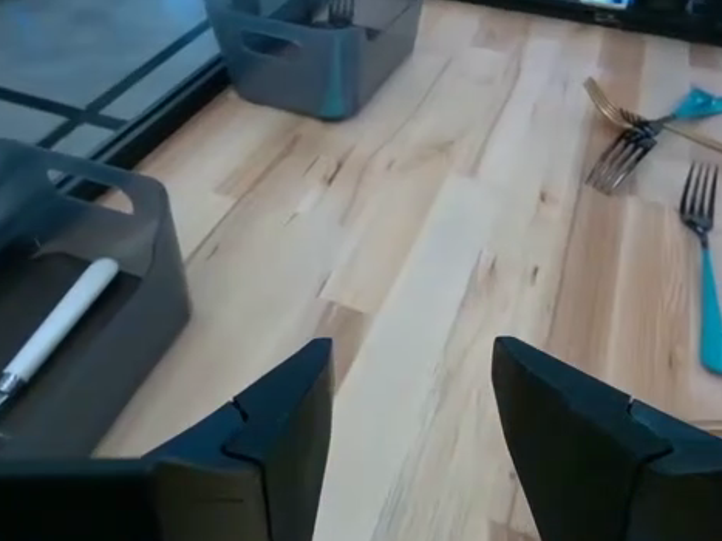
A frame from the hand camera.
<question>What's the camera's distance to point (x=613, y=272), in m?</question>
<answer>0.319 m</answer>
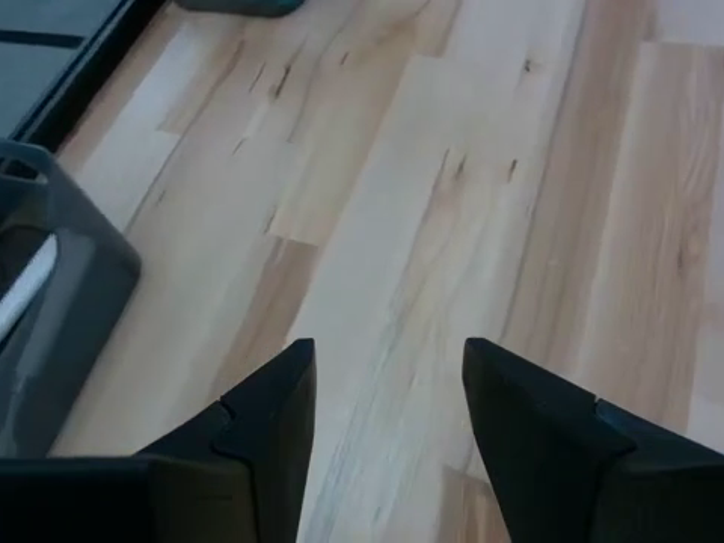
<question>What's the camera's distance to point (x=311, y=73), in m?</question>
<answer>0.326 m</answer>
